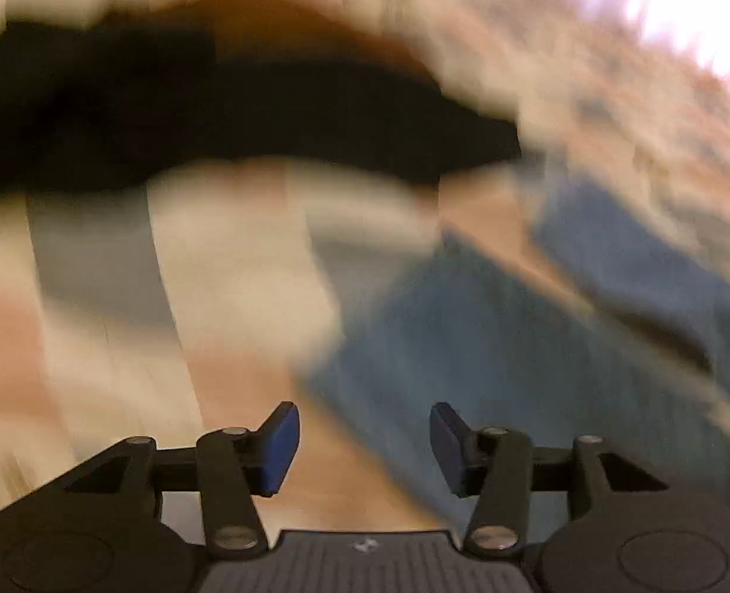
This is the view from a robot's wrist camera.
Depth comparison between the bedspread near x=234, y=282 and the spot at pixel x=283, y=52: which is farther? If something is missing from the image, reply "NOT_FOUND".
spot at pixel x=283, y=52
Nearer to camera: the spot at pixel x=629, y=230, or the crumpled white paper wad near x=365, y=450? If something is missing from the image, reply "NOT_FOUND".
NOT_FOUND
